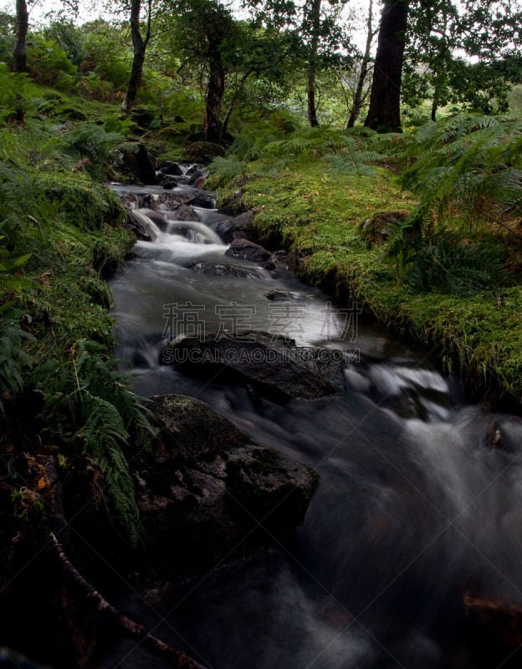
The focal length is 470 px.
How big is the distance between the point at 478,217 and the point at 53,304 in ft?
14.0

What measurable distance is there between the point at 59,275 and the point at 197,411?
1.97 m

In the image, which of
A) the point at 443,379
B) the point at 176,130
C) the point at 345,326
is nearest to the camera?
the point at 443,379

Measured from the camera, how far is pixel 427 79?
1231 centimetres

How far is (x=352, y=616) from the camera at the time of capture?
2480 millimetres

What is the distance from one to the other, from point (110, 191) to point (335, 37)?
8.03m

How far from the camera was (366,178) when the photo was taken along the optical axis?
30.8 feet

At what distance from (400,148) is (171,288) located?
23.2 ft

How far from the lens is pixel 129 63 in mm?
19438

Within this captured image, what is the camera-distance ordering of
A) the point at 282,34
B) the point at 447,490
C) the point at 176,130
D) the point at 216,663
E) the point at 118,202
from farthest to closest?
1. the point at 176,130
2. the point at 282,34
3. the point at 118,202
4. the point at 447,490
5. the point at 216,663

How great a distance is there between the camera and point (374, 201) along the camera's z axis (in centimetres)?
805

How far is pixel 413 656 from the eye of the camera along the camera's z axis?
92.3 inches

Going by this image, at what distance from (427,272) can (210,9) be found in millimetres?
12018

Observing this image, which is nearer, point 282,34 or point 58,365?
point 58,365

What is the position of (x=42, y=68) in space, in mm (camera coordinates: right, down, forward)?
(-7409, -9024, 16016)

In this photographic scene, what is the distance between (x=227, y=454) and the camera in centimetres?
276

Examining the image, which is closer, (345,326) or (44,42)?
(345,326)

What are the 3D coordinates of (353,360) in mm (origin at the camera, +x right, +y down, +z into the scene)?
(880, 243, 4500)

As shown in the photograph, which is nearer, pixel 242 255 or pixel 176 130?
pixel 242 255

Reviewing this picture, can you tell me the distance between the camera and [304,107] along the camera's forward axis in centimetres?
2189

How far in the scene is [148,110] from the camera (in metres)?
15.8

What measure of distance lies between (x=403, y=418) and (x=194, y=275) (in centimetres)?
380

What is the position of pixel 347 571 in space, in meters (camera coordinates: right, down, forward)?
(0.49, 1.35, 2.69)
